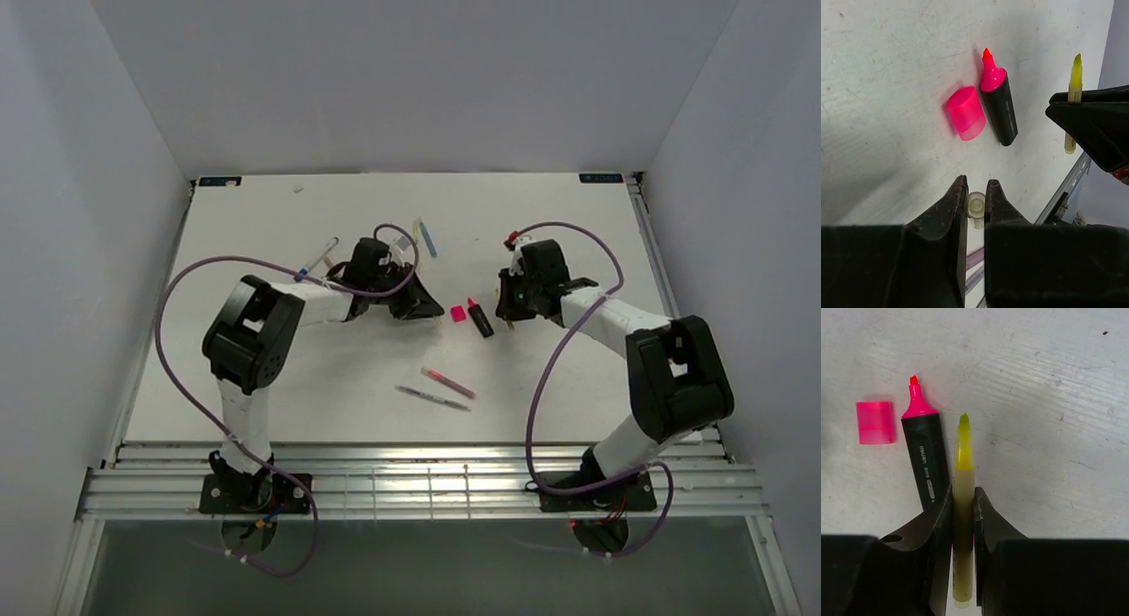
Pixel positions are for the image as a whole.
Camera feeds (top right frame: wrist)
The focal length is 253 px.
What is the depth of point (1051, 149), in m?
0.398
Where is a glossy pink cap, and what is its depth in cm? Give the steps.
Pixel: (965, 113)
Opposite edges: (958, 90), (977, 135)
Span in pixels = sqrt((977 - 958)**2 + (135 - 90)**2) = 49 px
Actual span ~ 3.4 cm
Distance from the camera = focal length * actual span / span in pixels = 253 * 3.4 / 49 = 17.6 cm
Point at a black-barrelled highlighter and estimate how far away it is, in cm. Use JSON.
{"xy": [1001, 109], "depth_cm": 20.7}
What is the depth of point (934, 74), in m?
0.155
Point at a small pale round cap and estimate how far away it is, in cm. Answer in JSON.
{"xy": [976, 207], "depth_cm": 13.2}
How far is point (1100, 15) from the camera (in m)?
0.410
